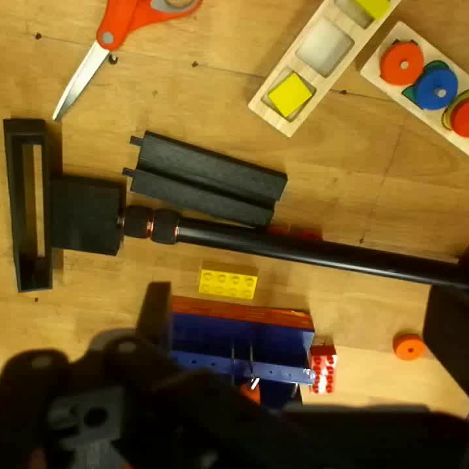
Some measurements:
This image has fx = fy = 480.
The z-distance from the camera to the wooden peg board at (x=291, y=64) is 43.8 cm.
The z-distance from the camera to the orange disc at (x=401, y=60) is 42.6 cm.
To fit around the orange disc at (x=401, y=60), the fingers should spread 3.8 cm.
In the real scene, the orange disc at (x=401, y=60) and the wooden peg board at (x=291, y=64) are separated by 9.7 cm, point to point.
